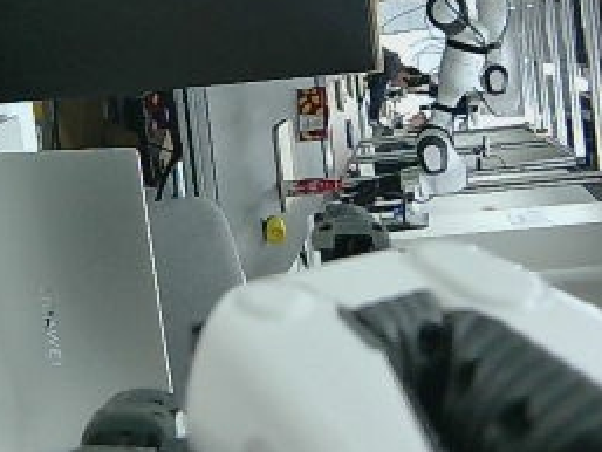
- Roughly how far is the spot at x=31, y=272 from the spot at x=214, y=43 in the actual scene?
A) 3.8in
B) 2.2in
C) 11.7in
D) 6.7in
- C
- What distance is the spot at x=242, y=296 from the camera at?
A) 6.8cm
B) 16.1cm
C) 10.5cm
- C
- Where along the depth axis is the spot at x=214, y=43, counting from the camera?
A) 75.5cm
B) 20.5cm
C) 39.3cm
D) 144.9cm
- A
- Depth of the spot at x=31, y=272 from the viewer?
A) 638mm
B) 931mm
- B
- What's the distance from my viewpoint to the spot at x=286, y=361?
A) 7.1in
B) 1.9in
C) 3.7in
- C
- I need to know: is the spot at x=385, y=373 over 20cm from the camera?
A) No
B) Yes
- A
